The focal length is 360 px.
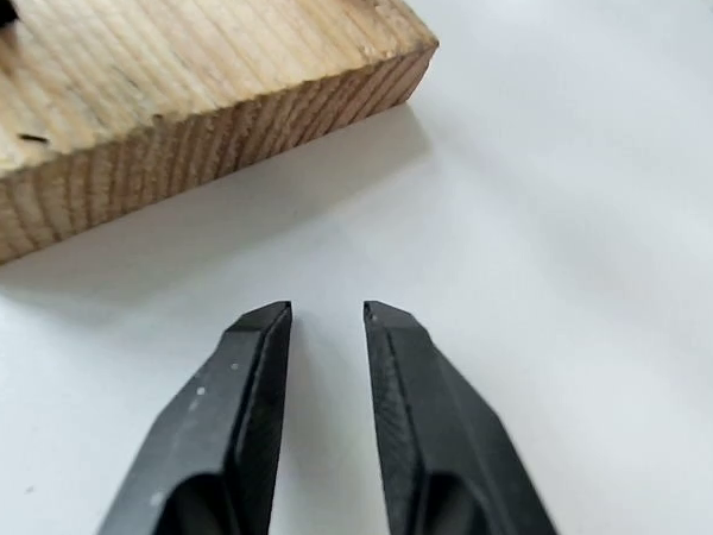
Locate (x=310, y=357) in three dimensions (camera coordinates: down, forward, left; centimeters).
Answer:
(2.5, 9.9, 1.3)

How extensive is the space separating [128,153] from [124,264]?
2.8 cm

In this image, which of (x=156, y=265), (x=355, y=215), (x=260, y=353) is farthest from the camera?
(x=355, y=215)

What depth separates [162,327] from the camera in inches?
3.58

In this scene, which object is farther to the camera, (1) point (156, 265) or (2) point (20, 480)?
(1) point (156, 265)

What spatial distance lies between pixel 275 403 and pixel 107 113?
7.6 centimetres

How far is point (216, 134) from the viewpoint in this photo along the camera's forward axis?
0.10 meters

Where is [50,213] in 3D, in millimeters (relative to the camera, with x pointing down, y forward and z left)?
(-13, 85, 74)

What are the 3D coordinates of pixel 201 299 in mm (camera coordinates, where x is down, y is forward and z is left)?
(9, 97, 43)

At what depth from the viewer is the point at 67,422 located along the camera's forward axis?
3.03 inches

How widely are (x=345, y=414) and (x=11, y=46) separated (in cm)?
11.9

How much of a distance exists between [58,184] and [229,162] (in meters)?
0.05

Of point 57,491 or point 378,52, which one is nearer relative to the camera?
point 57,491

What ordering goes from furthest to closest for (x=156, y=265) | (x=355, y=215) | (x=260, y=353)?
(x=355, y=215), (x=156, y=265), (x=260, y=353)

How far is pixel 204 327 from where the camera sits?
94mm

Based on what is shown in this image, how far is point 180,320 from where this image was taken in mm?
93

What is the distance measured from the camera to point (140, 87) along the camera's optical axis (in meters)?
0.09

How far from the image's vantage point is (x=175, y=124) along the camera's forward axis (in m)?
0.09

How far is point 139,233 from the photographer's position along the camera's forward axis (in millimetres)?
99

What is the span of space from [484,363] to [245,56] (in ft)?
0.38

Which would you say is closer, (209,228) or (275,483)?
(275,483)

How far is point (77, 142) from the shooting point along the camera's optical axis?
0.08m
